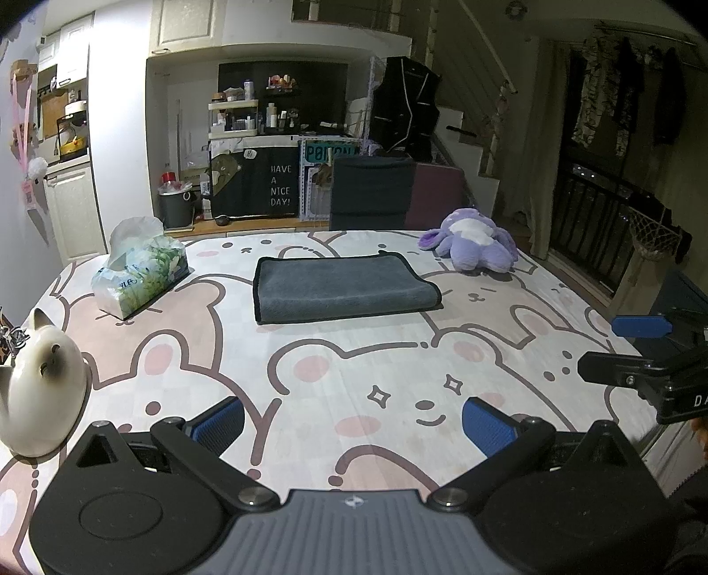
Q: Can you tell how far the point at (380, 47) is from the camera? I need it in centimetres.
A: Somewhere near 154.9 cm.
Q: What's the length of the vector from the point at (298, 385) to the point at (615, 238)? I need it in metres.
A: roughly 2.955 m
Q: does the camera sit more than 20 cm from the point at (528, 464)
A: no
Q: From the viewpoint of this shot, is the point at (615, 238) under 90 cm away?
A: no
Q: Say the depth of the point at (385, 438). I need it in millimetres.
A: The camera is 336 mm from the point at (385, 438).
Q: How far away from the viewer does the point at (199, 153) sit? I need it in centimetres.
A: Close to 209.0 cm.
